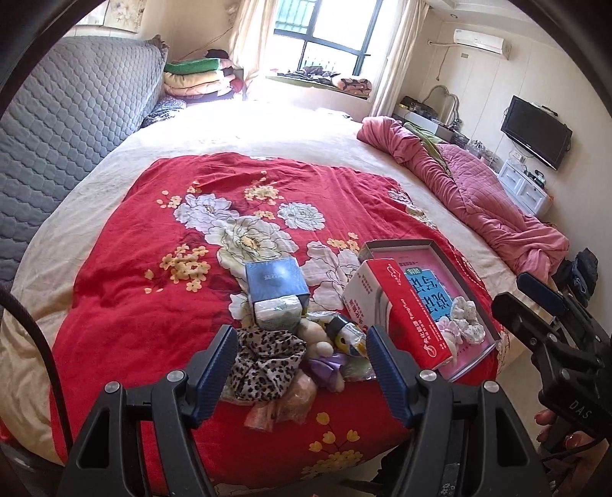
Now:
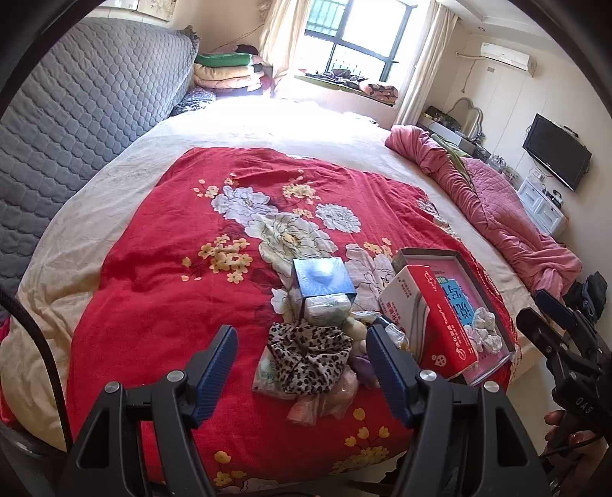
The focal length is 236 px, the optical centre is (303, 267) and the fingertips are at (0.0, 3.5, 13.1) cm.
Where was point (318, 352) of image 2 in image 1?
[268, 357]
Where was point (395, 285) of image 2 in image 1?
[355, 281]
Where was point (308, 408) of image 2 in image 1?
[261, 415]
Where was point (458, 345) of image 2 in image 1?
[426, 342]
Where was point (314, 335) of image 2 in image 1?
[263, 340]
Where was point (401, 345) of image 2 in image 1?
[360, 346]
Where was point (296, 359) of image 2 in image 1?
[246, 365]
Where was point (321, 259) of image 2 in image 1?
[277, 261]
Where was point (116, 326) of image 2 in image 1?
[87, 341]
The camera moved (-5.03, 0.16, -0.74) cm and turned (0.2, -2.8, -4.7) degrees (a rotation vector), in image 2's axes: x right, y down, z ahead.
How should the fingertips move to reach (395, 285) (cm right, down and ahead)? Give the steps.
In image 1: (355, 281)
Lens distortion: too large to triangulate
Depth by eye: about 34.3 cm
Right of the camera: about 14.1 cm
Down from the camera: about 2.7 cm
From the fingertips = (right, down, depth) - fingertips = (14.1, 2.7, 34.3) - (0.0, 3.5, 13.1) = (14.1, -0.8, 21.2) cm
If I closed now, would that point be between the fingertips? no
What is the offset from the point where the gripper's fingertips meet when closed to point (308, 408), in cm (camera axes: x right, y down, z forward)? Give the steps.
In image 1: (261, 415)
Lens distortion: too large to triangulate
Depth by eye: about 21.3 cm
Right of the camera: about 0.5 cm
Down from the camera: about 14.7 cm
From the fingertips = (right, down, depth) - fingertips = (0.5, 14.7, 21.3) - (0.0, 3.5, 13.1) = (0.5, 11.2, 8.2) cm
If I closed now, would that point be between the fingertips? no
